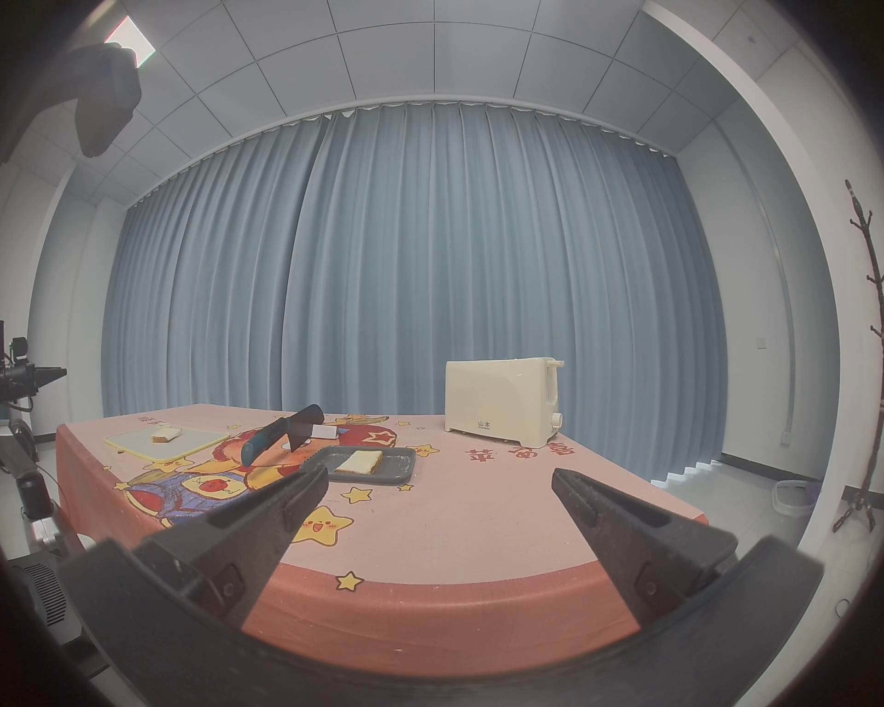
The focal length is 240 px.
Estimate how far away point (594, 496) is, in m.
0.07
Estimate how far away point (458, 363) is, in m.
0.51
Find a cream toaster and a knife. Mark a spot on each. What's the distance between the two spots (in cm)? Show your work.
Cream toaster: pixel (508, 398), depth ≈ 42.6 cm
Knife: pixel (299, 425), depth ≈ 39.5 cm
Difference in the image plane ≈ 38.8 cm
Depth difference = 42.6 - 39.5 = 3.1 cm
Distance = √(difference in the image plane² + depth difference²) = √(38.8² + 3.1²) = 38.9 cm
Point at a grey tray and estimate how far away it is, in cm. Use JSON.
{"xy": [400, 465], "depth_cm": 33.7}
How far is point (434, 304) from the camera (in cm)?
121.5
